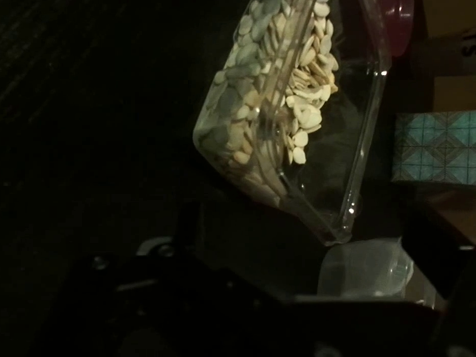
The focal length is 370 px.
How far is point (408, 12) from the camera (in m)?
0.532
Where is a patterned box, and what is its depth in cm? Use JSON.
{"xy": [446, 141], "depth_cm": 53.4}
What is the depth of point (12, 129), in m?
0.152
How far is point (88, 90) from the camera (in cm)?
17.7
